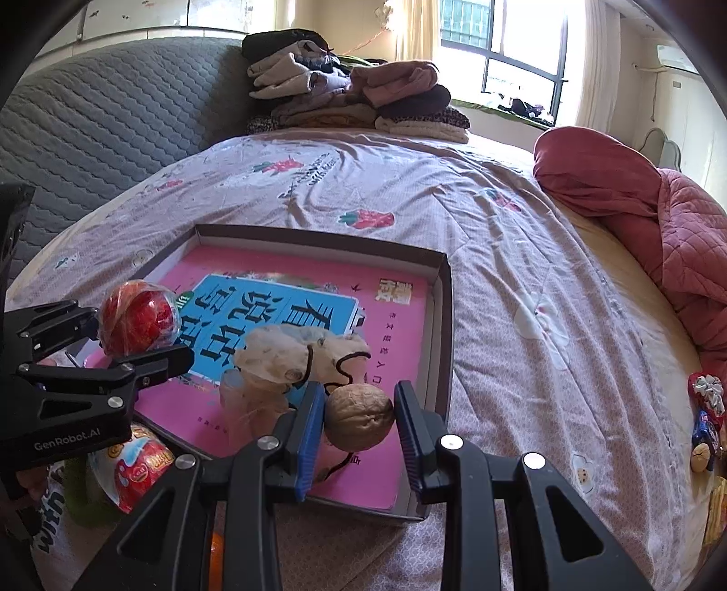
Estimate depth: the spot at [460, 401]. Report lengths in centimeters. I'd estimate 17.6cm.
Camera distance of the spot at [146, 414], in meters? 0.148m from the camera.
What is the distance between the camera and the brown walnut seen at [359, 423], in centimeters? 10.5cm, roughly.
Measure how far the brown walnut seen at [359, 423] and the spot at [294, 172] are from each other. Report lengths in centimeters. My estimate is 50.8cm.
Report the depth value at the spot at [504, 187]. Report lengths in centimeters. About 48.6cm.
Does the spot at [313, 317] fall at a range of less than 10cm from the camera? No.
